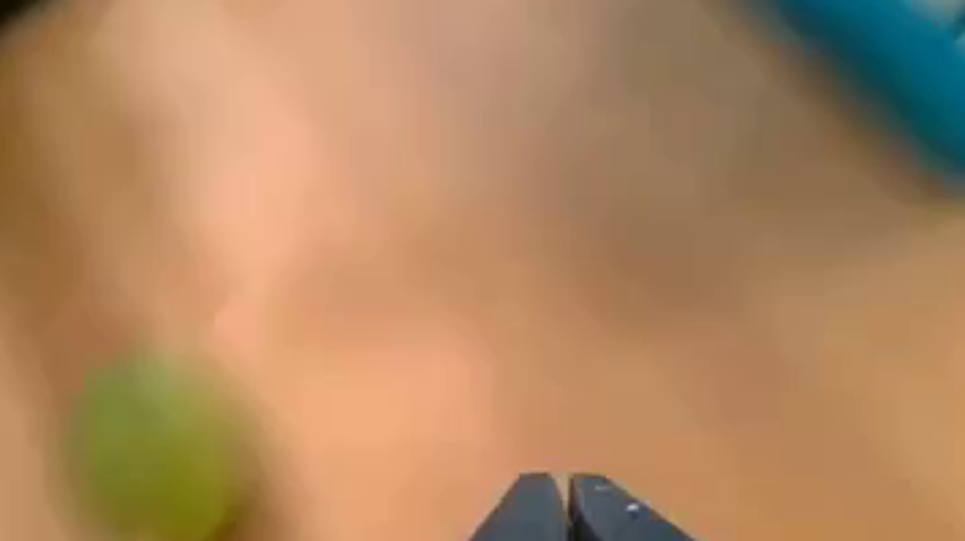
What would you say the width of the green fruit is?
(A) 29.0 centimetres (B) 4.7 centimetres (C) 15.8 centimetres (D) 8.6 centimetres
(B) 4.7 centimetres
